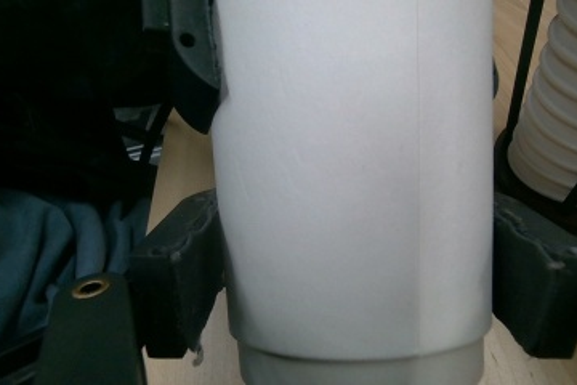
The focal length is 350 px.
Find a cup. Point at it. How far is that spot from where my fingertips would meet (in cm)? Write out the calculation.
Where the fingertips would meet: at (344, 212), depth ≈ 11.2 cm
Cup: at (355, 175), depth ≈ 6.5 cm
Ahead = object depth − fingertip depth = 6.5 − 11.2 = -4.7 cm
Right of the fingertips ≈ -0.2 cm
Down from the fingertips ≈ -1.0 cm
Total distance = √(ahead² + right² + down²) = √((-4.7)² + (-0.2)² + (-1.0)²) = 4.8 cm
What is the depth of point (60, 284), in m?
0.23
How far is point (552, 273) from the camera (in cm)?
6.5
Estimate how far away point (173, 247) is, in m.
0.07
